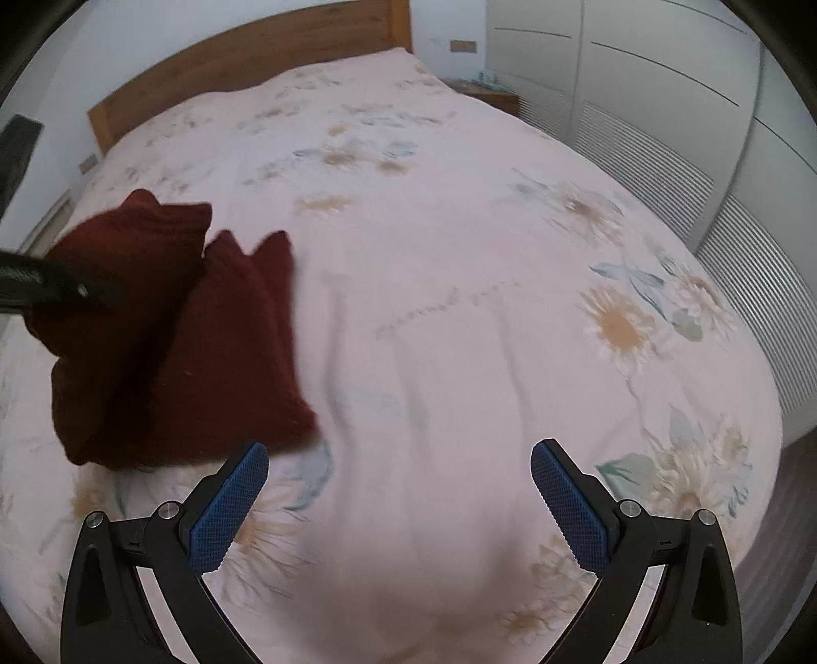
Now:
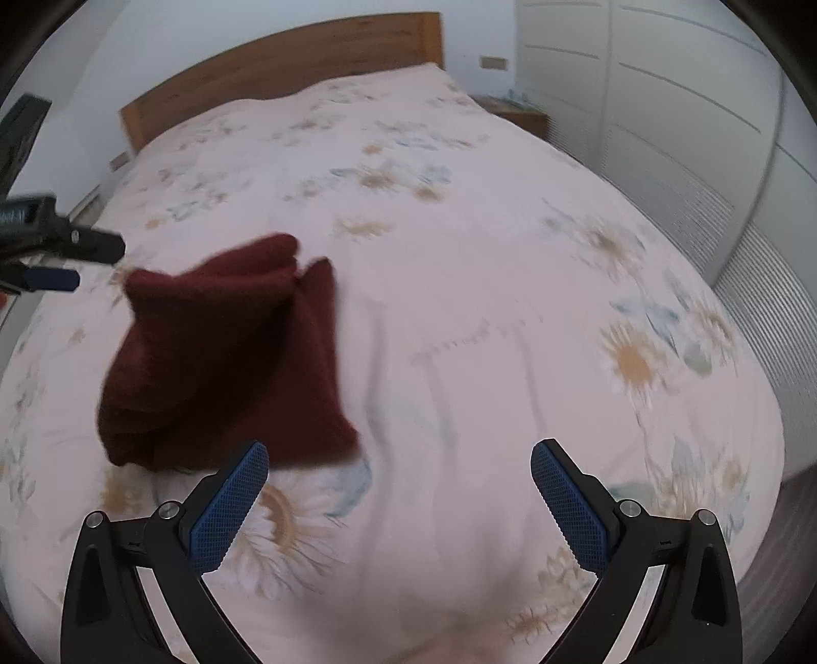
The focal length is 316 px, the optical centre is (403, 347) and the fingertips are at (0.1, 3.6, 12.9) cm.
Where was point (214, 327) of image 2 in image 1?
[158, 307]
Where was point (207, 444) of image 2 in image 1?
[161, 438]
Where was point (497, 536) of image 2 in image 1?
[480, 527]
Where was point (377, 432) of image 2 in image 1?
[338, 414]
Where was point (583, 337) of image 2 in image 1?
[563, 302]
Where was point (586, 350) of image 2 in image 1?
[567, 315]
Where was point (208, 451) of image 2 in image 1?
[164, 446]
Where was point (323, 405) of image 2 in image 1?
[279, 387]
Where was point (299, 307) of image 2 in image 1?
[253, 283]
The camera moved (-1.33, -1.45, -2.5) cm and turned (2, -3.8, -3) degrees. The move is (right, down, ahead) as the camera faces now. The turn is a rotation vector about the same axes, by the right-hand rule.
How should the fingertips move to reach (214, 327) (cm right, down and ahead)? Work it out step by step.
In image 1: (158, 307)
Lens distortion: too large to triangulate
Estimated depth: about 20.1 cm
Right of the camera: about -13.8 cm
Down from the camera: about -1.5 cm
Offset = (right, down, depth) - fingertips = (-13.8, -1.5, 20.1) - (0.1, 3.6, 12.9) = (-13.9, -5.1, 7.2) cm
Between the fingers? no
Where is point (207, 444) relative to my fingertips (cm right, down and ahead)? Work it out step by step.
In image 1: (161, 438)
Lens distortion: too large to triangulate
Estimated depth: about 22.8 cm
Right of the camera: about -17.2 cm
Down from the camera: about 8.4 cm
Offset = (right, down, depth) - fingertips = (-17.2, 8.4, 22.8) - (0.1, 3.6, 12.9) = (-17.3, 4.8, 9.9) cm
Between the fingers? no
